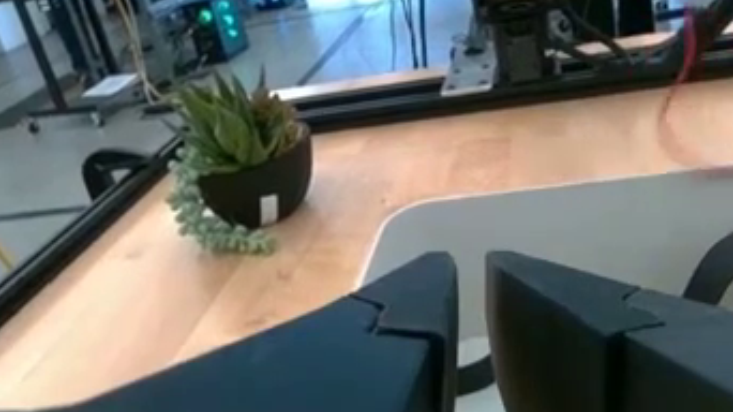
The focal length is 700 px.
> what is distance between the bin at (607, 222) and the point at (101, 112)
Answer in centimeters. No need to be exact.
432
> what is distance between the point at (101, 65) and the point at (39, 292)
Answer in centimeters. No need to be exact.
427
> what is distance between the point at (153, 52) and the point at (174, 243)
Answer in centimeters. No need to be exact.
420
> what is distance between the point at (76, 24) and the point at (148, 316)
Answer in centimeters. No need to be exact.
433
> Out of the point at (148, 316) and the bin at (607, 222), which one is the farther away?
point at (148, 316)
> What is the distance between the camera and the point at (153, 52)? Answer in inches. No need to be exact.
175
